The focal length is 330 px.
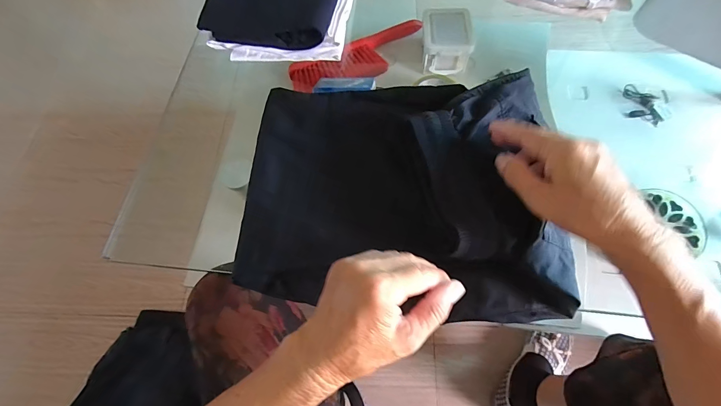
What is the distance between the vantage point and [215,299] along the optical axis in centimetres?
38.7

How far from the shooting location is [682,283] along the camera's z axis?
219 mm

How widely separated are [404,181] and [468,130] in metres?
0.098

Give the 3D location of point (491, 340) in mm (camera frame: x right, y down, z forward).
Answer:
(294, 311, 747)

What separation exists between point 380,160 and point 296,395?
0.272 meters

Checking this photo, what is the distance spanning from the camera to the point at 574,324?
1.660 feet

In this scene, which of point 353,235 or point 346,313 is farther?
point 353,235

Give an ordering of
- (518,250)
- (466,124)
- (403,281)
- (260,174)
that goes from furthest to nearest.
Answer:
1. (260,174)
2. (466,124)
3. (518,250)
4. (403,281)

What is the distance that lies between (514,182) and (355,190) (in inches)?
7.24

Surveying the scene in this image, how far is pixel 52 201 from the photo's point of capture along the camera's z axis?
1.195 meters

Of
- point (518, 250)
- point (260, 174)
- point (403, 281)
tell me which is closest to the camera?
point (403, 281)

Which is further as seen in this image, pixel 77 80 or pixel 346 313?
pixel 77 80

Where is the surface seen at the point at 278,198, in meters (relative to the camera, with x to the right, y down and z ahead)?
(-0.096, -0.006, 0.387)

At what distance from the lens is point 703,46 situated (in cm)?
45.4

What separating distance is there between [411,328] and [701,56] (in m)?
0.571

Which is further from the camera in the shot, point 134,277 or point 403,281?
point 134,277

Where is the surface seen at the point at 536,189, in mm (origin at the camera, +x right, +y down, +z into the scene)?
(147, -11, 277)

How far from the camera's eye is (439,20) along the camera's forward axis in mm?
672

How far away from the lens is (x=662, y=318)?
0.778 feet

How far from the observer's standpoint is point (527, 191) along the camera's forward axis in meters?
0.283

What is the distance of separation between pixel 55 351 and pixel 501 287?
3.800 ft

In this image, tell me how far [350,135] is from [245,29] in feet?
0.789

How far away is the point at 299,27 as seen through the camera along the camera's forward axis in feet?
1.469
